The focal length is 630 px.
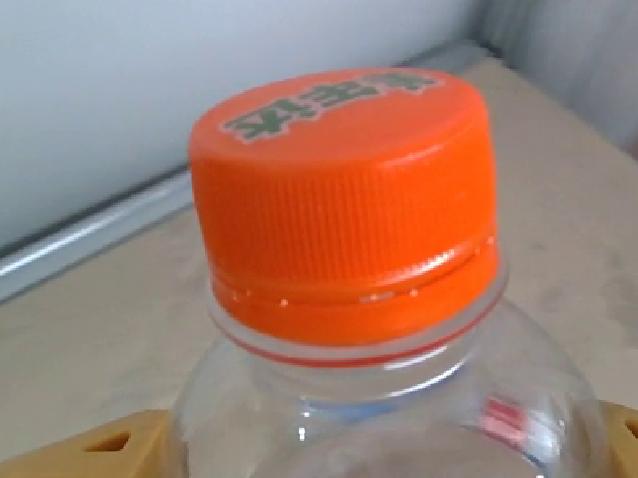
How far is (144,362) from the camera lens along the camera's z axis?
543 millimetres

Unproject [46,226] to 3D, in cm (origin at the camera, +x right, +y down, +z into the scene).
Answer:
(-28.4, -1.4, 68.0)

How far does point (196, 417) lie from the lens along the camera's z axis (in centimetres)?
8.0

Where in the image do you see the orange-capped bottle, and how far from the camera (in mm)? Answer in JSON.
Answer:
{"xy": [341, 210], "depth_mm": 57}

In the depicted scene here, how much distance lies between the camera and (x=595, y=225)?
68.6 centimetres

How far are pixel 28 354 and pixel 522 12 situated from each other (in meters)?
0.740

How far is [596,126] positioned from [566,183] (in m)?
0.192

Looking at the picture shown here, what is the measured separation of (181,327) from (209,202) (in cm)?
51.6

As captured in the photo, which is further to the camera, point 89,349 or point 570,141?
point 570,141

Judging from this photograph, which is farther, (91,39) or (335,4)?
(335,4)

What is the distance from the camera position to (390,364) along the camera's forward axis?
0.215ft

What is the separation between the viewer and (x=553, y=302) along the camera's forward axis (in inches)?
24.30

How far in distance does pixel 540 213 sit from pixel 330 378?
0.668 m

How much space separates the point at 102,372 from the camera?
21.06 inches

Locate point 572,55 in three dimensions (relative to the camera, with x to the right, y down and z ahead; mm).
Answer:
(350, -253, 832)

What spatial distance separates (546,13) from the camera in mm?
831

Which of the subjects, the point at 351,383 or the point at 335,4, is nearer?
the point at 351,383

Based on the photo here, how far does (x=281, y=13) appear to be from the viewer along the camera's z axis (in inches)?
26.84
